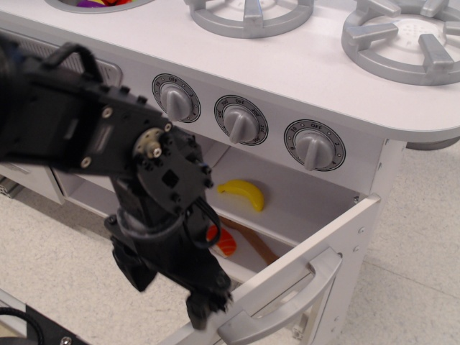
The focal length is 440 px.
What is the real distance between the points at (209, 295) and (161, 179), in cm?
10.3
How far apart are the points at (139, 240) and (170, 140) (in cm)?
7.1
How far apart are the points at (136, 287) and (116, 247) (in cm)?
4.5
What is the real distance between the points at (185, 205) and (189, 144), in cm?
3.4
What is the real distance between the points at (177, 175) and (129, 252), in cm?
11.2
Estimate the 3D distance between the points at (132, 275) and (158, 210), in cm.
10.5
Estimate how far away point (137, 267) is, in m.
0.321
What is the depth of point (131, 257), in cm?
30.8
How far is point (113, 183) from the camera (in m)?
0.236
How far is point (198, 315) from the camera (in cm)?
28.8
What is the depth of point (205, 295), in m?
0.279
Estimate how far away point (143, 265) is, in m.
0.327
